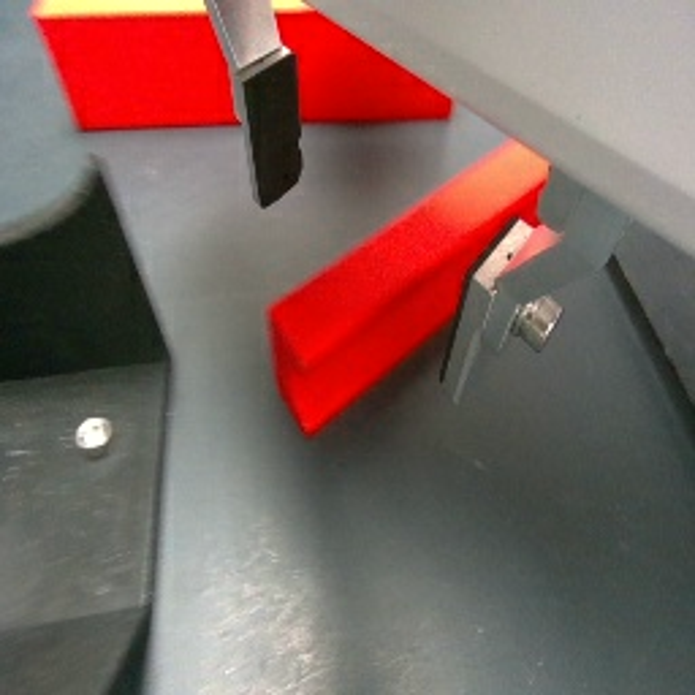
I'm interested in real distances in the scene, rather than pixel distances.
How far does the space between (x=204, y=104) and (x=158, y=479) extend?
0.174 m

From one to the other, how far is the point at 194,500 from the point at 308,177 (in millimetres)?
145

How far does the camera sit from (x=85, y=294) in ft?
0.469

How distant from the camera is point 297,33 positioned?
0.228m

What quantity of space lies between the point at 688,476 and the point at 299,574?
149 millimetres

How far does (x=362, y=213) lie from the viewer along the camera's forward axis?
22.4 centimetres

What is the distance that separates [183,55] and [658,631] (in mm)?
283

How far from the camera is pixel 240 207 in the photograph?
224mm

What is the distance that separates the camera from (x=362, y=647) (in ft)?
0.434

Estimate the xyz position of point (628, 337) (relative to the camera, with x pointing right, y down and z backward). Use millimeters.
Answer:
(130, -3, -190)

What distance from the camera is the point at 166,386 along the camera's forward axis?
6.68 inches

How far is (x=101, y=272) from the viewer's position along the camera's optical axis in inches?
5.45

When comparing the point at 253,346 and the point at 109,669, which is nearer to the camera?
the point at 109,669

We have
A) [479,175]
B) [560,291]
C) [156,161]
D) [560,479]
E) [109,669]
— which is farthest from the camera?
[156,161]

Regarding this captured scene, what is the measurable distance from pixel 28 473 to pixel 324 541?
10.6cm

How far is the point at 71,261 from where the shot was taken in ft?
0.440

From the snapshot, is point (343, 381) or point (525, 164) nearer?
point (343, 381)

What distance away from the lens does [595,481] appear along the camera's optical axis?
158mm

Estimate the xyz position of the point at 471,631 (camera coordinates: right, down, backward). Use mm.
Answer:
(42, 68, -135)

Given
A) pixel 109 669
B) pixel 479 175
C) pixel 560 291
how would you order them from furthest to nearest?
pixel 560 291, pixel 479 175, pixel 109 669

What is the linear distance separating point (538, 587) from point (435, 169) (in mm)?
171

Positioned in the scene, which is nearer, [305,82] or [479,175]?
[479,175]

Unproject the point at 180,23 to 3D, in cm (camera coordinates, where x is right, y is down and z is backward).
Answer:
(-8.4, -12.8, -22.0)
